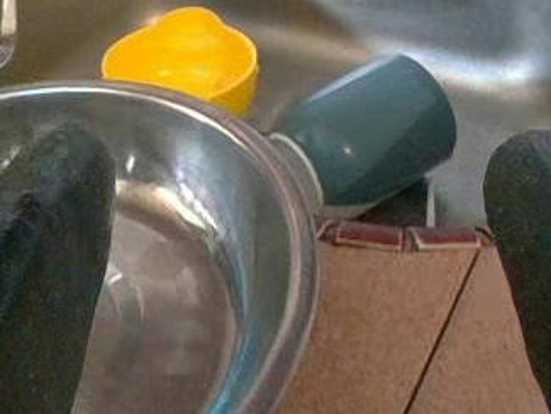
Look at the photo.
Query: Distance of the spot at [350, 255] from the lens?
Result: 0.188 metres.
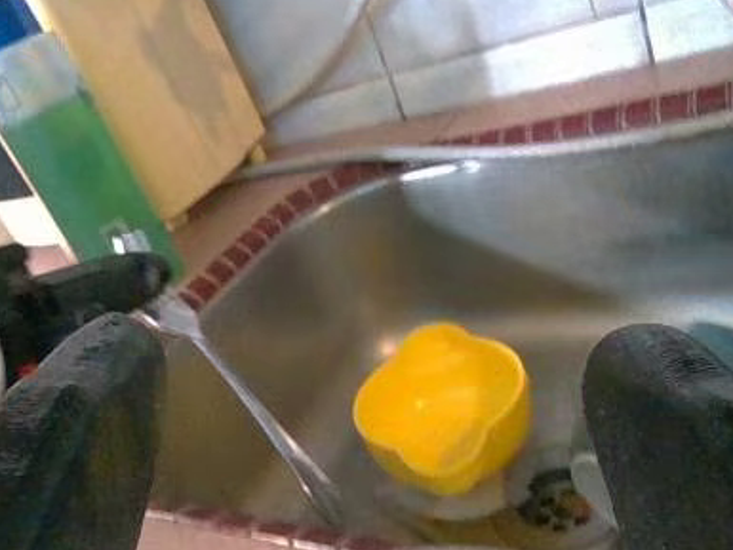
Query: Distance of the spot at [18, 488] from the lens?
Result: 0.061 metres.
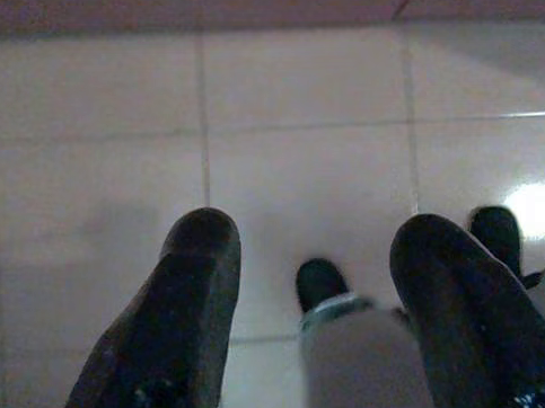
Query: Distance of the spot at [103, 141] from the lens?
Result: 0.625 metres.
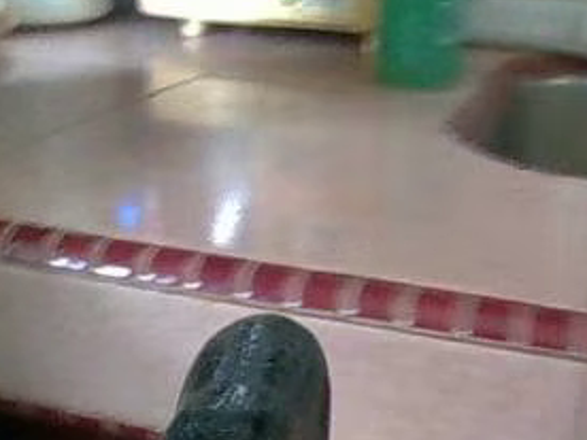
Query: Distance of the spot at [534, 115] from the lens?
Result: 0.668 metres.
